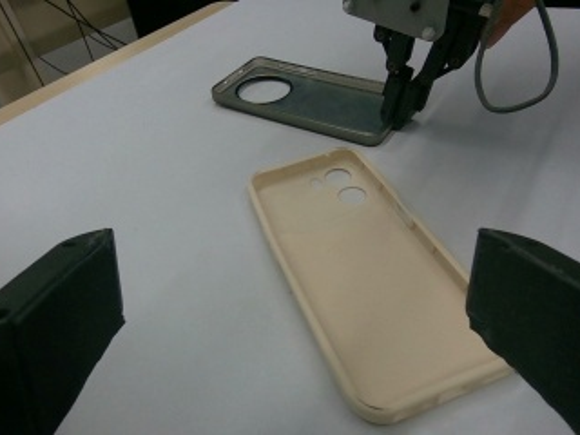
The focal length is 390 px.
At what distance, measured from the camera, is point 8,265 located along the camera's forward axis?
0.768ft

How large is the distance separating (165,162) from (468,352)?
0.784ft

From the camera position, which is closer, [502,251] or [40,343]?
[40,343]

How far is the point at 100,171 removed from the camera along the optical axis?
11.87 inches

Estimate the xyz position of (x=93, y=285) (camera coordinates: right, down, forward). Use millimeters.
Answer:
(-40, 14, 78)

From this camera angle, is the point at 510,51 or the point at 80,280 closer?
the point at 80,280

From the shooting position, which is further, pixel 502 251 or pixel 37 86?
pixel 37 86

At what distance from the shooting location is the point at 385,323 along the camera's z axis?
191mm

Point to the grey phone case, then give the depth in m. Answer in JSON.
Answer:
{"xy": [305, 96], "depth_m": 0.352}

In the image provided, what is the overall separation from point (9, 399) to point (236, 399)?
125mm

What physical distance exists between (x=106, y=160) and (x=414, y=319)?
10.18 inches

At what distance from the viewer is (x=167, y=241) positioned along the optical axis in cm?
24.0

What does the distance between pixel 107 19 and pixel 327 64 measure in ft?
5.16

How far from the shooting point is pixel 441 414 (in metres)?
0.16

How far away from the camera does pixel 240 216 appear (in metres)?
0.25

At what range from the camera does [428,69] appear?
0.28 meters

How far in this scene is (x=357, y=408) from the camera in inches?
6.29

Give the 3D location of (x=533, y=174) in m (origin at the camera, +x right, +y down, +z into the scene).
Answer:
(0.155, -0.027, 0.262)
